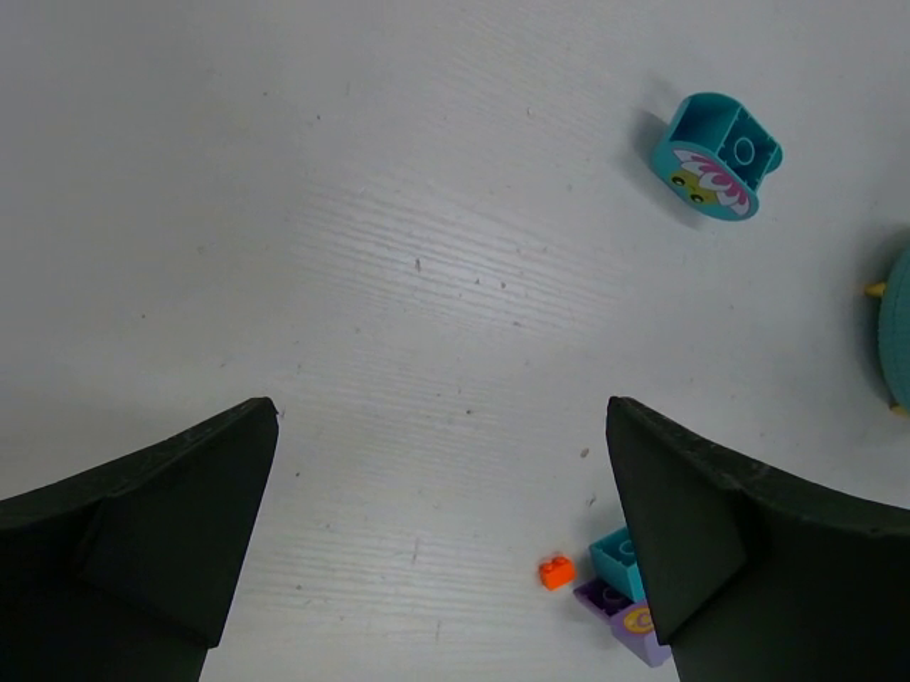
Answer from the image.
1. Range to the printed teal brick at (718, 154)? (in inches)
10.6 inches
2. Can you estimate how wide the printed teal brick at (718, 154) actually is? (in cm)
5.3 centimeters
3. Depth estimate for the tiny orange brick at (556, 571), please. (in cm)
28.2 centimeters
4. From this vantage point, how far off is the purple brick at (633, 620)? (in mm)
270 millimeters
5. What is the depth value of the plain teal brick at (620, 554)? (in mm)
283 millimeters
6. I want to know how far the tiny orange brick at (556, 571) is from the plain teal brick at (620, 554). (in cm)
3.4 centimeters
